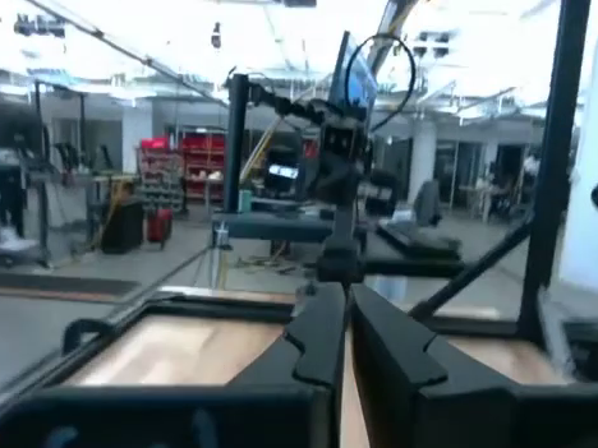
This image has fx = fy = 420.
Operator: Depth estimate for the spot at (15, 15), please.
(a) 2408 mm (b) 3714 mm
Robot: b
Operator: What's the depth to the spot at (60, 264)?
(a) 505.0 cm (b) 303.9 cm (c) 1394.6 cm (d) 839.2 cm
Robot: b
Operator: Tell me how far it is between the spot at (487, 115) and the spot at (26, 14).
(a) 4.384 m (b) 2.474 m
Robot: a
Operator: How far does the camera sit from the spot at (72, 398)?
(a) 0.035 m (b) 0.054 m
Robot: a
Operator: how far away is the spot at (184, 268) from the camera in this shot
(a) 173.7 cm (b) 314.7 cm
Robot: b
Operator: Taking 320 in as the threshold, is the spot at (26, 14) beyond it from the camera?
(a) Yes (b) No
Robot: b
